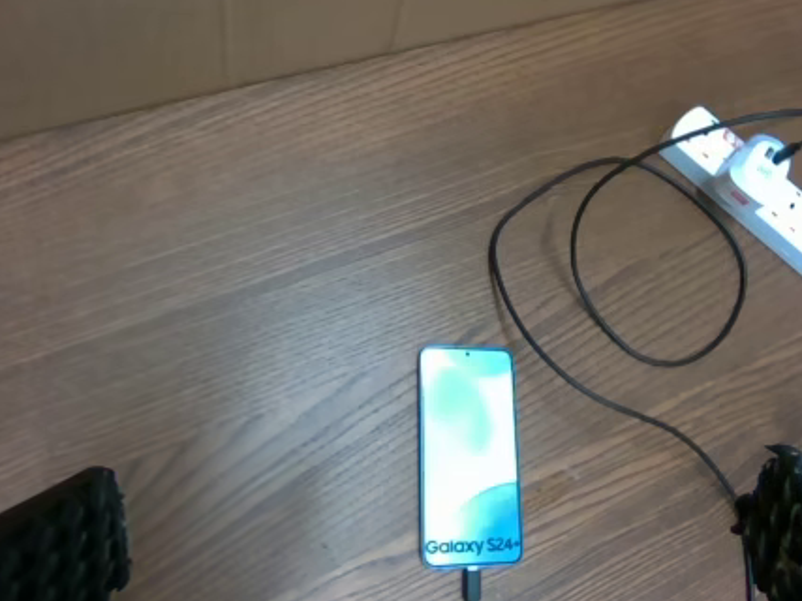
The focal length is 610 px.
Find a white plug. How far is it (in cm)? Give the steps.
Location: (729, 168)
Edge pixels: (742, 222), (790, 165)
Span in the image = sqrt((790 - 742)^2 + (222 - 165)^2) = 75 px
Real span: about 6.5 cm
Depth = focal length * real span / span in the image = 610 * 6.5 / 75 = 52.9 cm
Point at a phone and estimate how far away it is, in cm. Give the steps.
Location: (470, 508)
Edge pixels: (465, 349), (472, 565)
Span in the image = sqrt((472 - 465)^2 + (565 - 349)^2) = 216 px
Real span: about 15.6 cm
Depth = focal length * real span / span in the image = 610 * 15.6 / 216 = 44.1 cm
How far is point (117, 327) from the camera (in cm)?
43.0
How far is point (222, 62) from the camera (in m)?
0.468
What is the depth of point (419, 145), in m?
0.530
